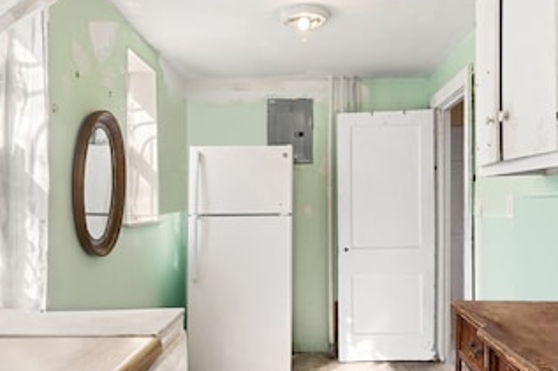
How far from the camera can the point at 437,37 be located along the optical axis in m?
3.10

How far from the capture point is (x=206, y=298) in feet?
11.6

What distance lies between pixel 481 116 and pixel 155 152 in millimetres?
2132

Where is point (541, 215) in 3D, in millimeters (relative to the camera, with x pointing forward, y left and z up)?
(2033, -1091, -125)

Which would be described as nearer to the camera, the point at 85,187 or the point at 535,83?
the point at 535,83

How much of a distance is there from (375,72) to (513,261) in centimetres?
209

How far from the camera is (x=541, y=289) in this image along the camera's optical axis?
201 centimetres

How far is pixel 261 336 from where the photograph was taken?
3488mm

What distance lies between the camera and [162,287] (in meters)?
3.53

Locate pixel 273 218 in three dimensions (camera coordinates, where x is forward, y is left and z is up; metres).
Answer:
(3.57, 0.02, -0.24)

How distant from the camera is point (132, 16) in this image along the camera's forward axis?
2.83 m

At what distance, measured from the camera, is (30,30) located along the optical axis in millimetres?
1925

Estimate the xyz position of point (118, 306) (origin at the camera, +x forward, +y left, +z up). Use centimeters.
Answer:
(267, 81, -63)

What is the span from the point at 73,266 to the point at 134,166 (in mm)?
959

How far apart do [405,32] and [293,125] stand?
1390 millimetres

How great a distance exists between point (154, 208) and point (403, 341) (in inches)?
81.4

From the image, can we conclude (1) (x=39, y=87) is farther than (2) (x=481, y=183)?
No

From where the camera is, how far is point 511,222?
92.4 inches

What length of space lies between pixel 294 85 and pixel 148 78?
1.28 metres

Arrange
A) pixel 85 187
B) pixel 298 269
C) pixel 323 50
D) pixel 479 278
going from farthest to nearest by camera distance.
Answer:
1. pixel 298 269
2. pixel 323 50
3. pixel 479 278
4. pixel 85 187

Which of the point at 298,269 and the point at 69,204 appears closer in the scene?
the point at 69,204

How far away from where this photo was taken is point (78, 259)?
2.23 meters

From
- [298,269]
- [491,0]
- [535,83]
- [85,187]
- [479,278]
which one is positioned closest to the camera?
[535,83]
